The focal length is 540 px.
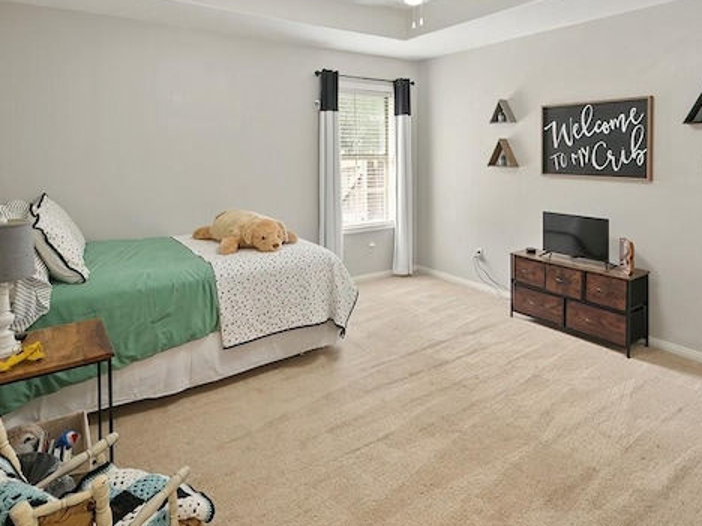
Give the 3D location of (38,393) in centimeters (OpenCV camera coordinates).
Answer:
(-151, 63, 274)

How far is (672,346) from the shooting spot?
368 cm

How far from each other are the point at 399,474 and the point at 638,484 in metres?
1.04

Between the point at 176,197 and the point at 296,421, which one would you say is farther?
the point at 176,197

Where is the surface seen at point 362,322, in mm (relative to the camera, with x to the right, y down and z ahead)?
(102, 511, 4564)

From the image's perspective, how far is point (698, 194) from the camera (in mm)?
3441

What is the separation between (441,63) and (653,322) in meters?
3.41

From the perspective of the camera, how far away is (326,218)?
5448mm

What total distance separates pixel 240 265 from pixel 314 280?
51 centimetres

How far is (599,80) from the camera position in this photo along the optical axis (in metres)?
4.03

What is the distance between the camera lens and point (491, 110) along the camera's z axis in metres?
5.07

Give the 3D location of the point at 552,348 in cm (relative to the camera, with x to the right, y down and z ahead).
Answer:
(149, 63, 384)

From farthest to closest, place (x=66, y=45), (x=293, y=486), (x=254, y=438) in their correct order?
(x=66, y=45)
(x=254, y=438)
(x=293, y=486)

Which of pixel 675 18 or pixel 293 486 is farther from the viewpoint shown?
pixel 675 18

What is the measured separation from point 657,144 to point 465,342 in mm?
1984

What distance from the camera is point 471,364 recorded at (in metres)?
3.59

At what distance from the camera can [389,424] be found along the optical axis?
112 inches

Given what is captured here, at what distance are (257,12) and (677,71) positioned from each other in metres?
3.05

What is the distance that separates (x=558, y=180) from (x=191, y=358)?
322cm

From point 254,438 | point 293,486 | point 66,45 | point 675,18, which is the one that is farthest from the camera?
point 66,45

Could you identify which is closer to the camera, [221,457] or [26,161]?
[221,457]

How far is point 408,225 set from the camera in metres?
6.02

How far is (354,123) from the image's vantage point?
5.76 metres
